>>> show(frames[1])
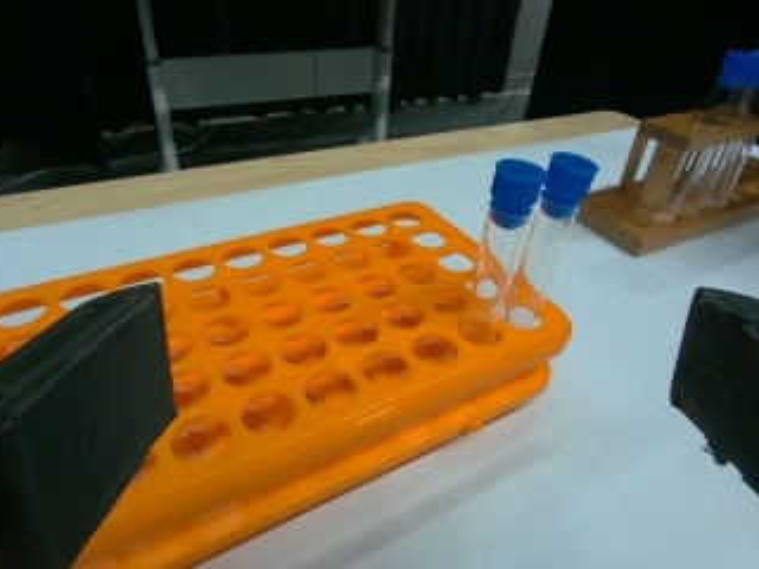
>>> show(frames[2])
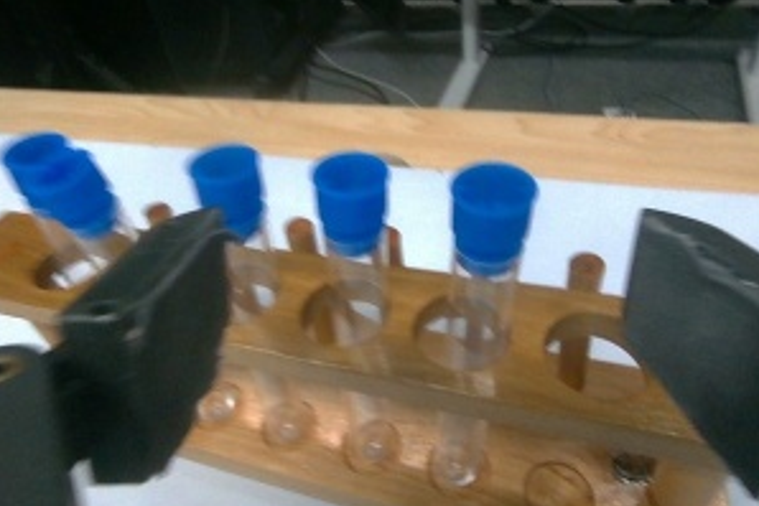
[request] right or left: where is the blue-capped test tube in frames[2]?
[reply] Left
